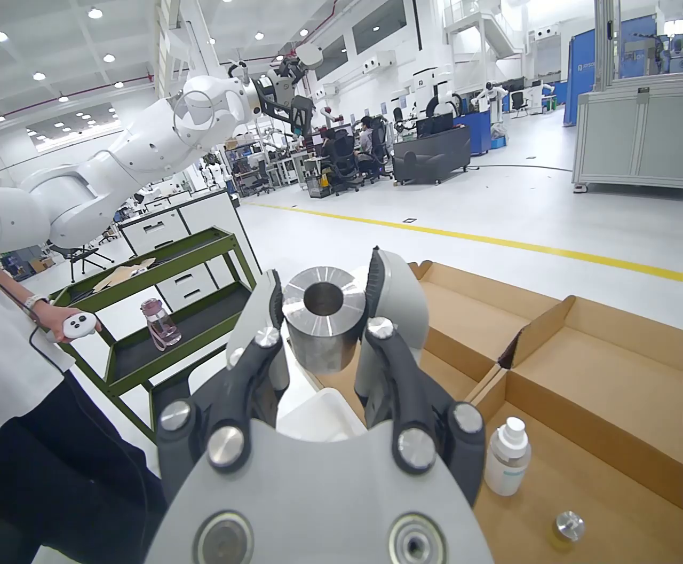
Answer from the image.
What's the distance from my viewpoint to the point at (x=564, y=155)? 285.8 centimetres
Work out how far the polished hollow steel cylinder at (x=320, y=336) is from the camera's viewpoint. 10.5 centimetres
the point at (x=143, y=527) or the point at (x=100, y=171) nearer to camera the point at (x=100, y=171)
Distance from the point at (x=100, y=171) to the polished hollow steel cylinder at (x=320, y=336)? 53.0 centimetres
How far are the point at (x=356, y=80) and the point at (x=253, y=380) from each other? 768.4 centimetres
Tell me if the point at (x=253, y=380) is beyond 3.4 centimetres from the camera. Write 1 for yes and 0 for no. 1
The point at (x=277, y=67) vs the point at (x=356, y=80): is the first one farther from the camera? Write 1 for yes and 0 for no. 0
